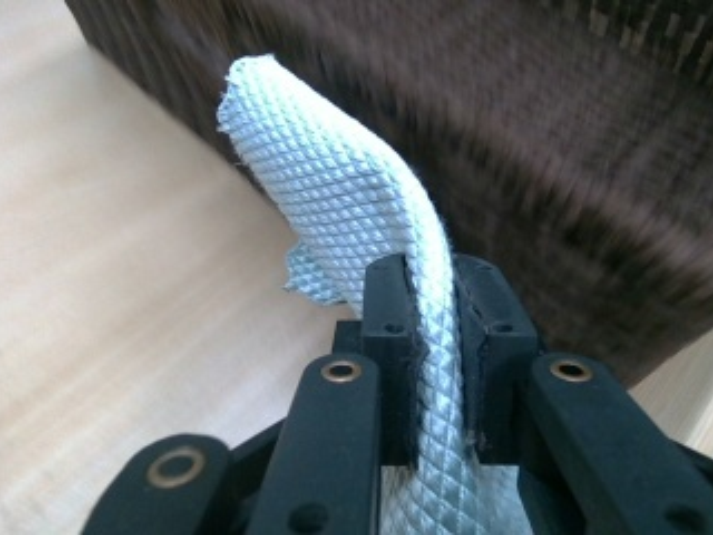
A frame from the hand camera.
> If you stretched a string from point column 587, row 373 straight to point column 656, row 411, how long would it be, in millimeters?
152 millimeters
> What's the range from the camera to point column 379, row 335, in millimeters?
77 millimeters, roughly.
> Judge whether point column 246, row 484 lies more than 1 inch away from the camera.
Yes.
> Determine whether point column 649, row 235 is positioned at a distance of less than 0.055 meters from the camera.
No.
